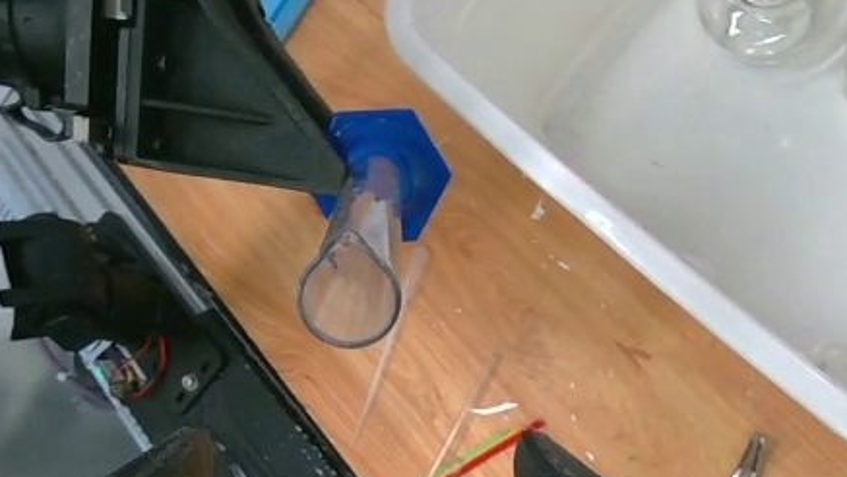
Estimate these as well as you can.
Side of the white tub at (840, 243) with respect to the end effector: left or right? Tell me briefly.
From what I can see, right.
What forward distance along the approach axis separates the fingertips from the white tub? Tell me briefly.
I'd say 24.2 cm.
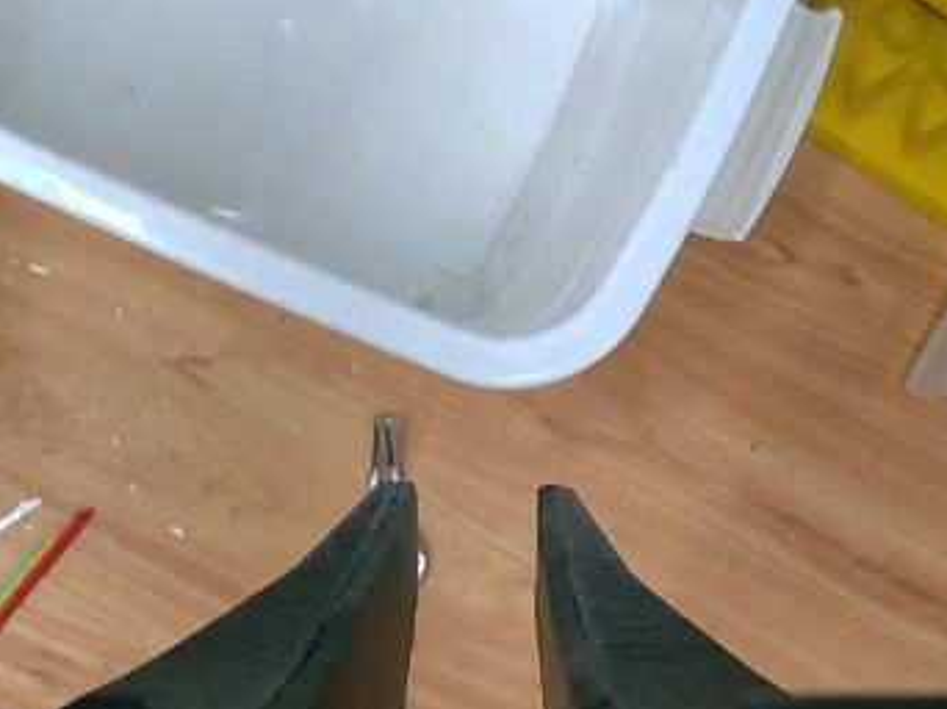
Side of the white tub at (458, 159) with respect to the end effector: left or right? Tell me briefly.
From what I can see, left.
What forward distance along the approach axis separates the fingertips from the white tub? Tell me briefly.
I'd say 29.3 cm.
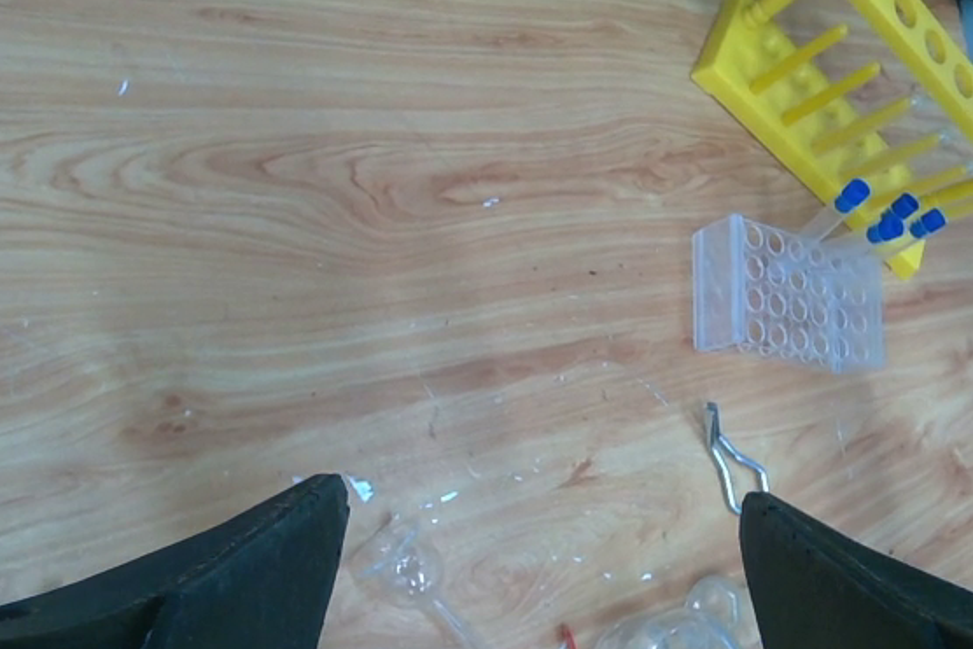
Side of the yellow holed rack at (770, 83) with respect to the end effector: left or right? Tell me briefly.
From what I can see, right.
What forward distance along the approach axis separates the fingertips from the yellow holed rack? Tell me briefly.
I'd say 37.1 cm.
